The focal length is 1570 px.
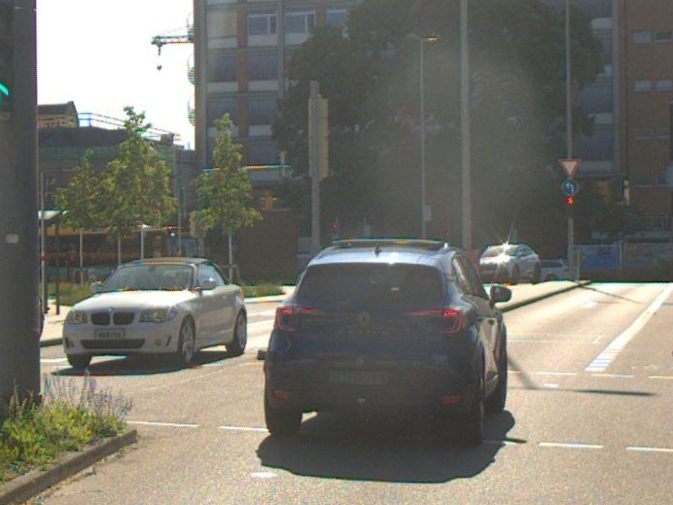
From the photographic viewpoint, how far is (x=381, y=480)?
1069cm

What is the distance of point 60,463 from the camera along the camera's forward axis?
10231 millimetres

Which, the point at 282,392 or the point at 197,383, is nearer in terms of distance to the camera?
the point at 282,392

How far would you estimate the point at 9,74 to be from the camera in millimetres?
11552

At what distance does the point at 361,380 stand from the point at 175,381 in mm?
6188

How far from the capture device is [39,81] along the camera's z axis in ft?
38.8

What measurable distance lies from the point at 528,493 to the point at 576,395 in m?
6.83

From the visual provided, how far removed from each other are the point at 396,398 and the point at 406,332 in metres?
0.49

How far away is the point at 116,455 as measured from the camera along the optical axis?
11473mm

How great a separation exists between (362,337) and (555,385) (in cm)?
636

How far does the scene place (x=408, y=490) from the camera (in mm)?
10167

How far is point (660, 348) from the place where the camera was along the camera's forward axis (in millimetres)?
24510

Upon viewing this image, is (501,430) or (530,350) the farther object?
(530,350)

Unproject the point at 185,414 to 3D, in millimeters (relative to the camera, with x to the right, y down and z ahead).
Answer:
(-1409, 1436, 14556)

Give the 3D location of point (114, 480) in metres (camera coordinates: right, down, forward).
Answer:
(-1.47, 1.44, 10.31)

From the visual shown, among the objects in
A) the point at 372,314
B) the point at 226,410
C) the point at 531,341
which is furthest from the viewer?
the point at 531,341

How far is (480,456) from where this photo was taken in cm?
1201

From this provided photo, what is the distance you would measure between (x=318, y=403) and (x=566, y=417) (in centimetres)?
355

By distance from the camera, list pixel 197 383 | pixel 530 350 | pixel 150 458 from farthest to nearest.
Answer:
pixel 530 350, pixel 197 383, pixel 150 458

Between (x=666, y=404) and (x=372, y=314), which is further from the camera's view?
(x=666, y=404)

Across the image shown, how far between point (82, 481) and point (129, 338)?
10.6 metres

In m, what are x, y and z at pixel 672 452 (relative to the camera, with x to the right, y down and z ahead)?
(2.59, 1.48, 12.45)

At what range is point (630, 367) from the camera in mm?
20826
